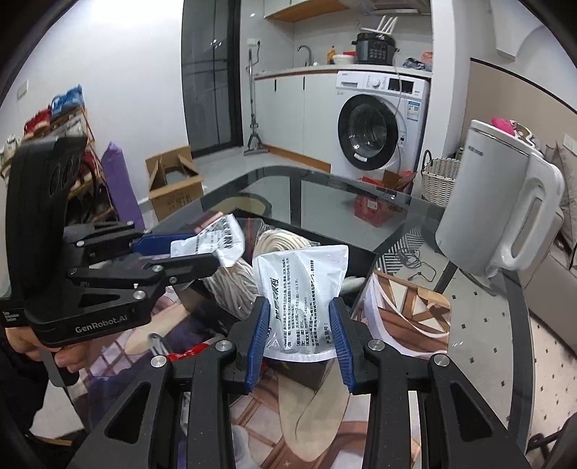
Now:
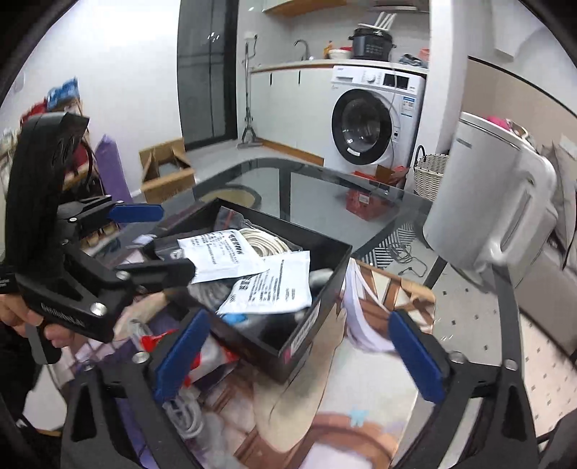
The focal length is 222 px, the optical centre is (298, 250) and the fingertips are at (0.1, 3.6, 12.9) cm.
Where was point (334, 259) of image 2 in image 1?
[359, 267]
